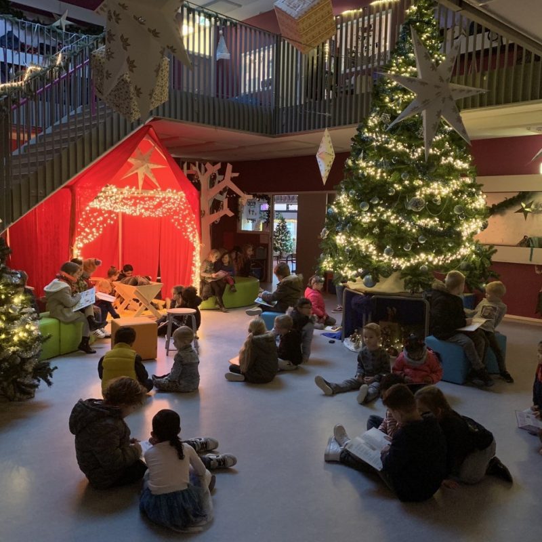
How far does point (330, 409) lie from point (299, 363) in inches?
56.4

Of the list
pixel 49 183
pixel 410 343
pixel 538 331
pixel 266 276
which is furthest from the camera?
pixel 266 276

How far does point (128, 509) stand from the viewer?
3.42 metres

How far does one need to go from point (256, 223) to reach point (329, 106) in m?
5.63

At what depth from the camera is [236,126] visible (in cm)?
986

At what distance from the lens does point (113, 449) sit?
11.7 ft

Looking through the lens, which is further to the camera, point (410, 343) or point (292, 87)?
point (292, 87)

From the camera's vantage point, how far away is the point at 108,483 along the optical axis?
3611 millimetres

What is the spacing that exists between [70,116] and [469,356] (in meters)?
6.33

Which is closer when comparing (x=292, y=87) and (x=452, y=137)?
(x=452, y=137)

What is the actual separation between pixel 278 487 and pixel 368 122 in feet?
17.4

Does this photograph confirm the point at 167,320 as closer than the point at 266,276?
Yes

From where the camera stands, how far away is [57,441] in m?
4.36

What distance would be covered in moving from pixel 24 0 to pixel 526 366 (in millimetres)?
12121

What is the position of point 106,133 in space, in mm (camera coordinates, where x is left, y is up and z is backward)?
(2351, 1965, -7777)

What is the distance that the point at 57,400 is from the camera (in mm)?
5320

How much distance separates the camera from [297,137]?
10.6 meters

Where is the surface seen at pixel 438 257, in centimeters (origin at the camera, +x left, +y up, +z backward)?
(-224, 19, -734)

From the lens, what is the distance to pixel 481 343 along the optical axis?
6.24 metres

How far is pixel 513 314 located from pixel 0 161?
891 centimetres

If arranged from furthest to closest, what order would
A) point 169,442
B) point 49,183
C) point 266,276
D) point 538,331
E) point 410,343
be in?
point 266,276, point 538,331, point 49,183, point 410,343, point 169,442

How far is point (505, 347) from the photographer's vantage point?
6.65 meters

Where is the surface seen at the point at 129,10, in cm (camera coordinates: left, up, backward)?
(89, 163, -341)
